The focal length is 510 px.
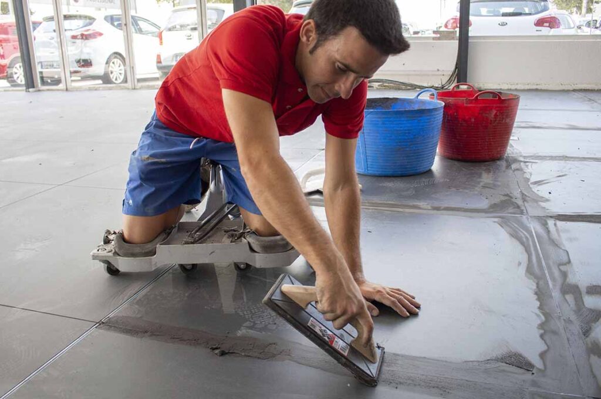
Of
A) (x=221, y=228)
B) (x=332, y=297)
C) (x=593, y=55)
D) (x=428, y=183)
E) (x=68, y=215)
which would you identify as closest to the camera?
(x=332, y=297)

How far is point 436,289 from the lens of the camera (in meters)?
1.67

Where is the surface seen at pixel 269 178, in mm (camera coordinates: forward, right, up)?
(1125, -68, 46)

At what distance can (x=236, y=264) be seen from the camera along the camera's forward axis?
1.84 metres

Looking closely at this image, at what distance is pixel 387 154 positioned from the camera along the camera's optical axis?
2979 millimetres

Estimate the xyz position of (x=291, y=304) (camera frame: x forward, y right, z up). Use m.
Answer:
(1.22, -0.02, -0.25)

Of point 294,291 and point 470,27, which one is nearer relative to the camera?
point 294,291

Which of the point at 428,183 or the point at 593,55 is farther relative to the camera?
the point at 593,55

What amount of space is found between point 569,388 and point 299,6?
706 cm

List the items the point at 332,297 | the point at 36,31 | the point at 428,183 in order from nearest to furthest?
the point at 332,297, the point at 428,183, the point at 36,31

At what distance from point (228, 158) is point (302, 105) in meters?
0.47

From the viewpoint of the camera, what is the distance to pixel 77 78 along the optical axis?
8.76 meters

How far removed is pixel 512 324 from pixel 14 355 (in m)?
1.37

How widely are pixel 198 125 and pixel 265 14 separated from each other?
506 millimetres

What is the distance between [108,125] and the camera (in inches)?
197

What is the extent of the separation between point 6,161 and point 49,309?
2466mm

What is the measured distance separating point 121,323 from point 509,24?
6.83m

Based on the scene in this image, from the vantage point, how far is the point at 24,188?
114 inches

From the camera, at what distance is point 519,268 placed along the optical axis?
1.80 metres

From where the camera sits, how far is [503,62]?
22.2 feet

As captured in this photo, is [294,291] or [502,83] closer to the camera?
[294,291]

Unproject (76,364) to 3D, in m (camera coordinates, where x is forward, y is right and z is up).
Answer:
(1.31, -0.58, -0.42)

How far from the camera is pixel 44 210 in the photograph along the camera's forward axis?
250 centimetres
